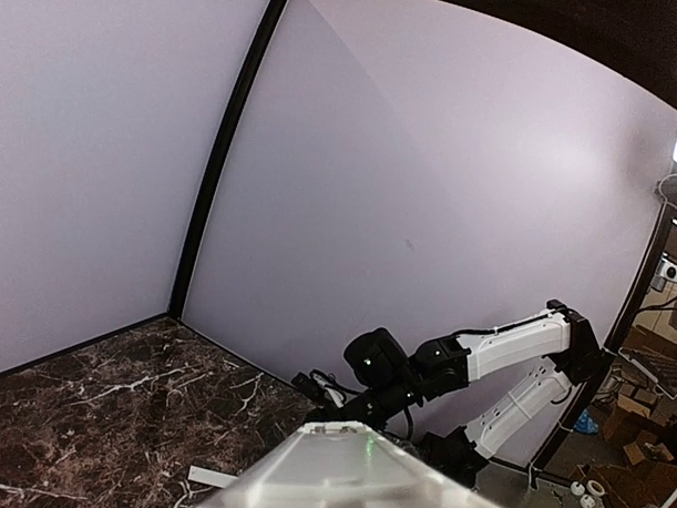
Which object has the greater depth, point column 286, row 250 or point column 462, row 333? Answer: point column 286, row 250
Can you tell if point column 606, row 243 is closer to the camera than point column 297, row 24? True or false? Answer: true
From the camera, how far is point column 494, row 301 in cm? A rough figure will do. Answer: about 75 cm
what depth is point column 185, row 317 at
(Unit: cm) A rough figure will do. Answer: about 99 cm
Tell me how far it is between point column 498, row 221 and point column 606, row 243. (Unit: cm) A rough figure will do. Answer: about 25 cm
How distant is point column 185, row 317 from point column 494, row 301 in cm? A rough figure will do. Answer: about 79 cm
